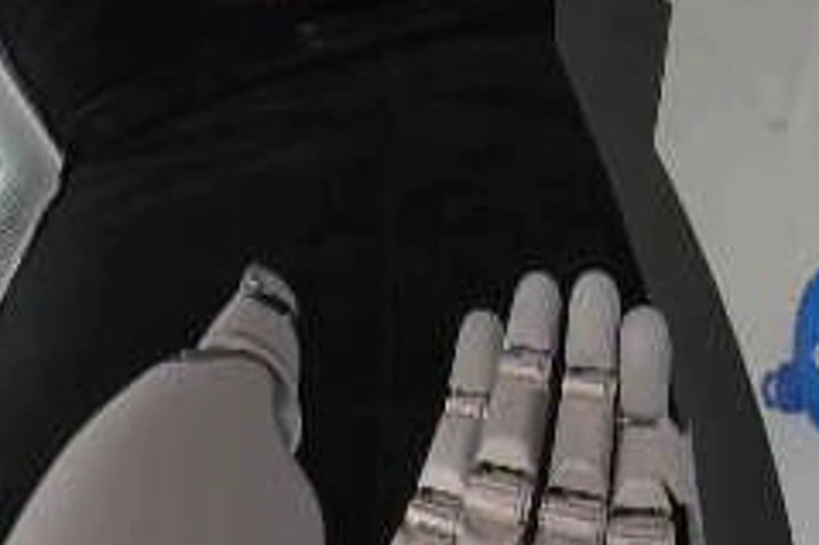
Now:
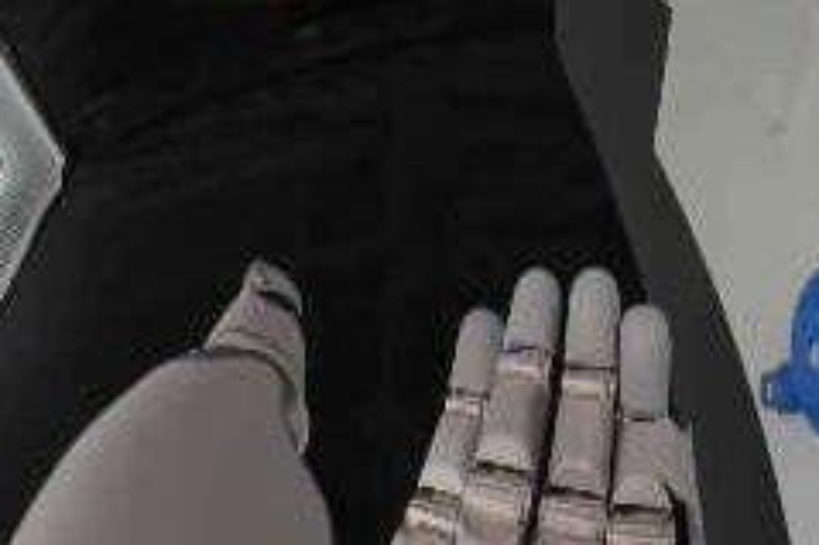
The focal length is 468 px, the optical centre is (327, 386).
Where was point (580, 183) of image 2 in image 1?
[580, 182]
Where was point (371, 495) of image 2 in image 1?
[371, 495]
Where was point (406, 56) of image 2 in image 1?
[404, 55]
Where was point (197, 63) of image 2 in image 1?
[195, 63]
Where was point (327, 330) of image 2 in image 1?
[324, 332]
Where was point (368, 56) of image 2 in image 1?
[366, 55]
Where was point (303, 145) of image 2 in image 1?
[301, 145]
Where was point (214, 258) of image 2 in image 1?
[212, 258]
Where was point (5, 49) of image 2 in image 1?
[3, 50]
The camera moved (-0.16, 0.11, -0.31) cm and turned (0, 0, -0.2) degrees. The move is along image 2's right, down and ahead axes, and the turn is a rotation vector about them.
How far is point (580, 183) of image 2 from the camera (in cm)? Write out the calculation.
Same point in image 1: (580, 182)
Lens distortion: too large to triangulate
Estimated depth ≈ 80.9 cm
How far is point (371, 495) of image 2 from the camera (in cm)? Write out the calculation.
Same point in image 1: (371, 495)
Lens distortion: too large to triangulate
Estimated depth ≈ 73.8 cm
